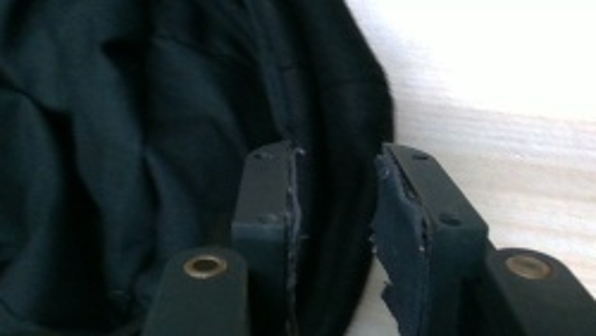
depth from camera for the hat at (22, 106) around 17.6 centimeters
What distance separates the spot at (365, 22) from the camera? around 19.1 centimeters
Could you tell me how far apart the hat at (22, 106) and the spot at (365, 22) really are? around 12.6 centimeters
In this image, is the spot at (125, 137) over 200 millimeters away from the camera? no
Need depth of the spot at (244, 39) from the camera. around 17.7 centimeters
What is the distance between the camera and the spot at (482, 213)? around 17.9 centimeters
